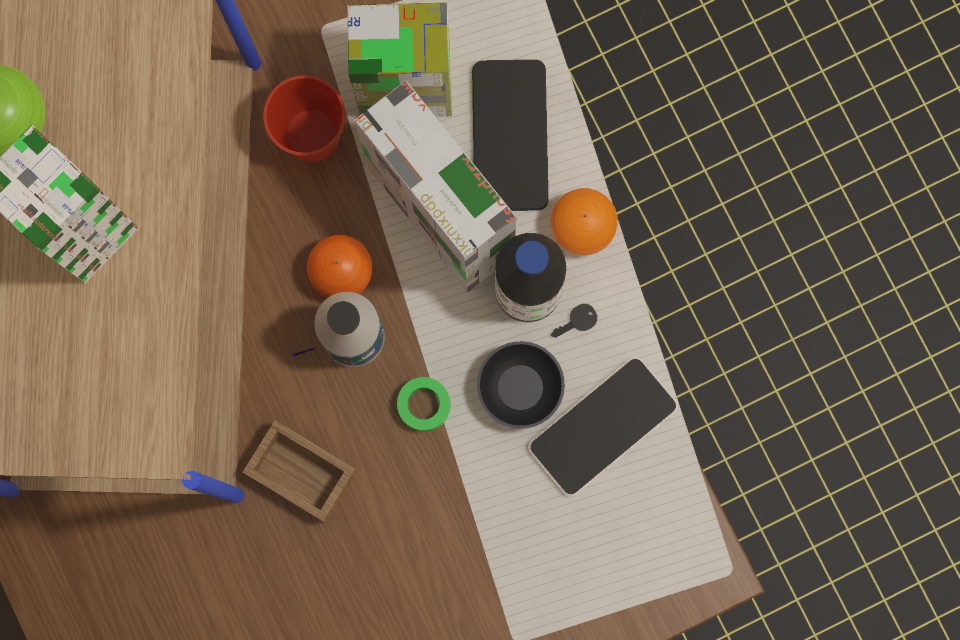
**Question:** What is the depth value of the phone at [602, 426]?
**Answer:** 6.6 feet

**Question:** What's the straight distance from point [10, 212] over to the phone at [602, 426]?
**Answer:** 2.3 feet

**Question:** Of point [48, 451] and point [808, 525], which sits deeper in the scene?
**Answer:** point [808, 525]

